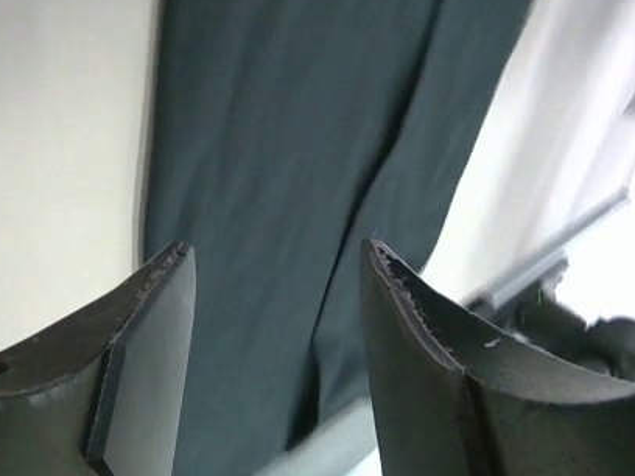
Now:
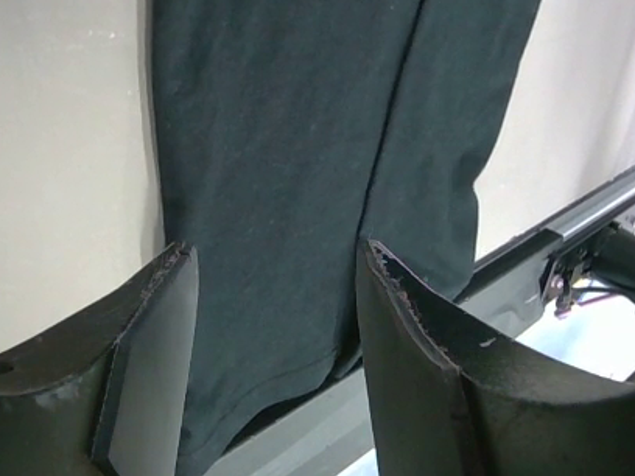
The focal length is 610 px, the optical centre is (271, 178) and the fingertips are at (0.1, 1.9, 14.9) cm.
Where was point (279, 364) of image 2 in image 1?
[233, 455]
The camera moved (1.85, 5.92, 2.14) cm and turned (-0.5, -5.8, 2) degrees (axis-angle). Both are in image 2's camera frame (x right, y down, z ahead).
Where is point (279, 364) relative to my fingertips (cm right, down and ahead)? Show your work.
Match in image 1: (233, 455)
Lens distortion: small
Corrected for the turn = (233, 455) rotated by (0.5, 5.8, -2) degrees = (304, 449)
Parallax in y = 449 − 364 = 85 px
Pixels from centre = 449 − 178 = 271 px
Depth = (focal length × move down − pixels from centre × move ahead) ÷ parallax = (610 × 5.92 − 271 × 2.14) ÷ 85 = (3611.2 − 579.94) ÷ 85 = 3031.26 ÷ 85 = 35.7 cm
Right of the camera = (x − centre x) × depth ÷ focal length = (279 − 271) × 35.7 ÷ 610 = 0.5 cm
Down from the camera = (y − centre y) × depth ÷ focal length = (364 − 178) × 35.7 ÷ 610 = 10.9 cm
From the fingertips = (right, down, depth) − fingertips = (0.5, 10.9, 35.7) − (0.1, 1.9, 14.9) = (0.4, 9.0, 20.8) cm
If I closed now, would that point be between the fingertips? no
